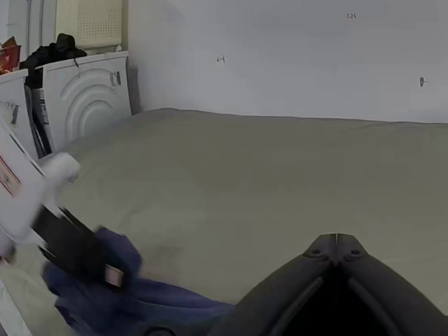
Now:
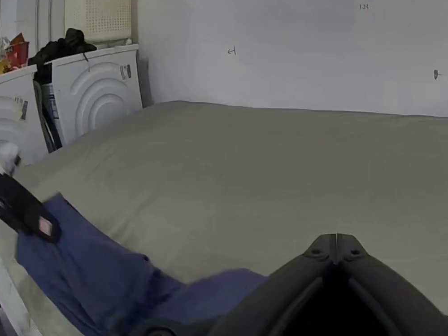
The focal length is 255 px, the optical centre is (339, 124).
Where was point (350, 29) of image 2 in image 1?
[338, 38]
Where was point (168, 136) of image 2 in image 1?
[158, 143]
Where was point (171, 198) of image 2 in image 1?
[162, 202]
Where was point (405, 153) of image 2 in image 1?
[392, 158]
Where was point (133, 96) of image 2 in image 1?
[122, 103]
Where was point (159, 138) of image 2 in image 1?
[149, 145]
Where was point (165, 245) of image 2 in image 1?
[157, 248]
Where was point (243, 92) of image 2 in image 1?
[231, 100]
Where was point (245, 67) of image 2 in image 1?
[233, 75]
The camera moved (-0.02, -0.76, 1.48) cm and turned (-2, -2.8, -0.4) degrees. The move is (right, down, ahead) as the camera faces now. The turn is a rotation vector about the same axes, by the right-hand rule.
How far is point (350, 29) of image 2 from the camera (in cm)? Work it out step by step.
In image 1: (338, 38)
Lens distortion: small
Corrected for the turn = (338, 38) rotated by (2, 2.8, 0.4) degrees = (351, 28)
Parallax in x = 351 - 350 = 1 px, too small to triangulate
Depth by eye ≈ 106.9 cm
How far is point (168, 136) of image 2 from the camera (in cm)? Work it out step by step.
In image 1: (158, 143)
Lens distortion: too large to triangulate
Depth by eye ≈ 74.0 cm
